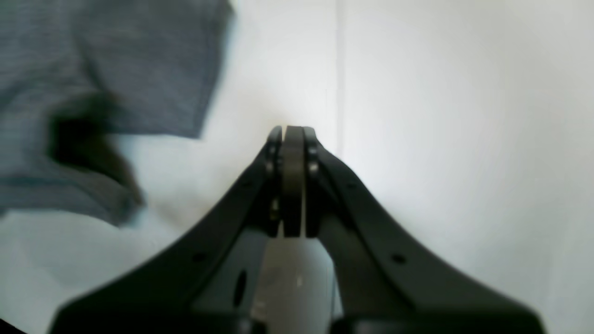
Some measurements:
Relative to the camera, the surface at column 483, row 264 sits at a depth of 19 cm.
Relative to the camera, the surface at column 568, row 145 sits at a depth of 18 cm.
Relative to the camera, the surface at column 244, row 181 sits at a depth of 9 cm.
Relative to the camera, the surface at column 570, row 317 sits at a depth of 19 cm.
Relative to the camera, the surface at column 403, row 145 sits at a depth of 19 cm.
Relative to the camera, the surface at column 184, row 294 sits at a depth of 5 cm.
